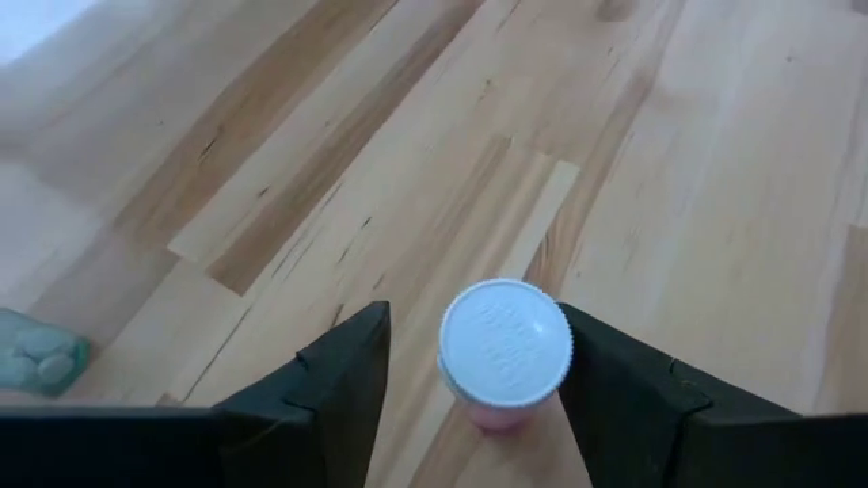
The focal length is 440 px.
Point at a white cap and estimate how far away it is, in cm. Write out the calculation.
Pixel: (505, 358)
Edge pixels: (440, 343), (571, 343)
Apparent size = 571 - 440 = 131 px
True size ~ 2.5 cm
Distance = focal length * true size / apparent size = 440 * 2.5 / 131 = 8.4 cm
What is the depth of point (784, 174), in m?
0.170
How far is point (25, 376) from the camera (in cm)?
13.6
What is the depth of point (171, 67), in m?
0.230
